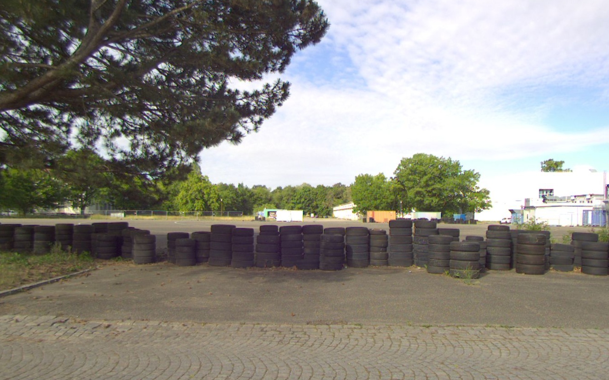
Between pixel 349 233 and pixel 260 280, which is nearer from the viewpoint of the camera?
pixel 260 280

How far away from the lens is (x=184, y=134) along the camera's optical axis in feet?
27.4

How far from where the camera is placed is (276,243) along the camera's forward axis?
1347 cm

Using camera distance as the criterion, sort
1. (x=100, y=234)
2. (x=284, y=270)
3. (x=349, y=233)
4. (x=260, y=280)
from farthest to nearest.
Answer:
(x=100, y=234) > (x=349, y=233) > (x=284, y=270) > (x=260, y=280)

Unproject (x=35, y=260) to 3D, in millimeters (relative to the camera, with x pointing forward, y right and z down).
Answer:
(9850, -6054, 1530)

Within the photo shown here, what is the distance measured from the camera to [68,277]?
8.93 m

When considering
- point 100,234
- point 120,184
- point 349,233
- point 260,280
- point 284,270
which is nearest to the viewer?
point 260,280

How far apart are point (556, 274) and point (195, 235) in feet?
31.4

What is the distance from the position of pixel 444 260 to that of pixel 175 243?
740 centimetres

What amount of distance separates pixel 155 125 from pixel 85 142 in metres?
1.68

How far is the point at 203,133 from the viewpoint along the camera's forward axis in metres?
8.78

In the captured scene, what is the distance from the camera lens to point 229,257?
12.8m

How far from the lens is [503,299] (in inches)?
300

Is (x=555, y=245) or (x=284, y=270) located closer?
(x=284, y=270)

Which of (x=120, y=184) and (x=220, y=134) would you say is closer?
(x=220, y=134)

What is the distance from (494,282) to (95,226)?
1301 cm

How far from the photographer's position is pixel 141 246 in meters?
12.9

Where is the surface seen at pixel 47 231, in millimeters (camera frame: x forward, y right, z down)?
(14809, -8665, 1351)

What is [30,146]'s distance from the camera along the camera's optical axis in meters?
10.7

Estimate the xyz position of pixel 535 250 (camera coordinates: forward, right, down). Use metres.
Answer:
(11.83, 6.03, 1.53)

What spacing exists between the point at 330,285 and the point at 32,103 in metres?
13.4

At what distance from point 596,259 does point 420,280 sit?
647 centimetres

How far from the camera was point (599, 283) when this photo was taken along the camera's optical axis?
31.3 feet
